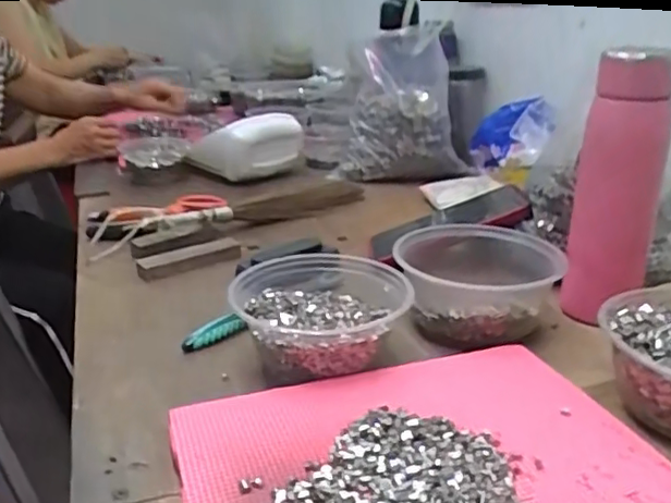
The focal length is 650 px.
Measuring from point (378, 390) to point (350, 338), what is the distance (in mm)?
39

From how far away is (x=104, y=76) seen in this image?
241.6cm

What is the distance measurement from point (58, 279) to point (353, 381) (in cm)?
65.5

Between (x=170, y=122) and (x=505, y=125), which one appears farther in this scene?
(x=170, y=122)

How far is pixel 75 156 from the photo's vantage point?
1.09 m

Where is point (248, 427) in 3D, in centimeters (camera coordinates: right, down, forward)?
(-5.4, 10.9, 40.2)

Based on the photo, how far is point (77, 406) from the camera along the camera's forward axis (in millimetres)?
442

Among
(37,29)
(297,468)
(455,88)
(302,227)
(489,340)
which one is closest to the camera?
(297,468)

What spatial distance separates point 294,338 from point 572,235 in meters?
0.27

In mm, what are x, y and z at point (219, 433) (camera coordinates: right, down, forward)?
(-71, 112, 396)

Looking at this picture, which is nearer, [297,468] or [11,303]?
[297,468]

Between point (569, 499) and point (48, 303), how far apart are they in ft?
2.60

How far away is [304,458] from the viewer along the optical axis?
37.2 centimetres

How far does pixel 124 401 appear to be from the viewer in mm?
459

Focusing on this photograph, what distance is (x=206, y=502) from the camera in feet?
1.13

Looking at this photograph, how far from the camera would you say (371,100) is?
95.8cm

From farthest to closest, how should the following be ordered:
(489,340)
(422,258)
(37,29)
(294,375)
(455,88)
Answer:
(37,29)
(455,88)
(422,258)
(489,340)
(294,375)

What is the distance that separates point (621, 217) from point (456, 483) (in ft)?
1.01

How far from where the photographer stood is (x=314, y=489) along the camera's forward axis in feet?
1.14

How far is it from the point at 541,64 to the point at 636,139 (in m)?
0.67

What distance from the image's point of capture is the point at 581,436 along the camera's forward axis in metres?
0.40

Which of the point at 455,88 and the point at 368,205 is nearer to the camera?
the point at 368,205

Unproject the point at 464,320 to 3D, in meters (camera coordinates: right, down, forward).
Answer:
(0.098, 0.053, 0.503)
